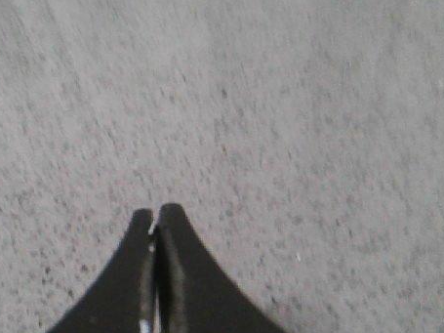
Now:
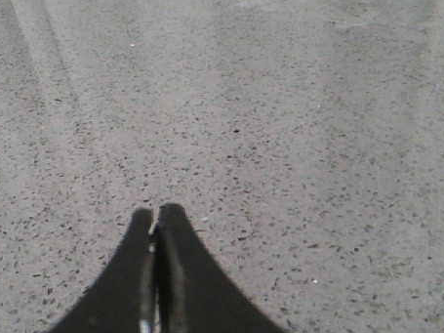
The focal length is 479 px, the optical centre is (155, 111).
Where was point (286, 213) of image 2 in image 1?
[272, 185]
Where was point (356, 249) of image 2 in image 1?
[338, 223]
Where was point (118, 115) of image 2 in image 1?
[104, 75]
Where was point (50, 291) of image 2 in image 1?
[48, 270]
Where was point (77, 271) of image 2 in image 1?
[73, 250]
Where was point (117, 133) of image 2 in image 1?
[104, 96]
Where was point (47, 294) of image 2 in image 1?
[45, 273]
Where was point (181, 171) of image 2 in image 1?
[169, 139]
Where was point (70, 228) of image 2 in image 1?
[64, 203]
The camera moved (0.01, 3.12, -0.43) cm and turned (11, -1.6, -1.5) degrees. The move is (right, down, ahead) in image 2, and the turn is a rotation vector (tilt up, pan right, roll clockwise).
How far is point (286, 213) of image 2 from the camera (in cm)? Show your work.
Same point in image 1: (272, 185)
Lens distortion: small
With the camera's turn undone = (272, 185) rotated by (-11, 1.6, 1.5) degrees = (289, 288)
Shift in y = 288 - 213 = 75 px
Pixels from centre = 288 - 111 = 177 px
Depth = (focal length * move down - pixels from centre * move ahead) / shift = (479 * 3.12 - 177 * (-0.43)) / 75 = (1494.48 - (-76.11)) / 75 = 1570.59 / 75 = 20.9 cm
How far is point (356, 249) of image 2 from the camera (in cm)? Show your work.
Same point in image 1: (338, 223)
Lens distortion: small
With the camera's turn undone = (338, 223) rotated by (-11, 1.6, 1.5) degrees = (362, 333)
Shift in y = 333 - 249 = 84 px
Pixels from centre = 333 - 111 = 222 px
Depth = (focal length * move down - pixels from centre * move ahead) / shift = (479 * 3.12 - 222 * (-0.43)) / 84 = (1494.48 - (-95.46)) / 84 = 1589.94 / 84 = 18.9 cm
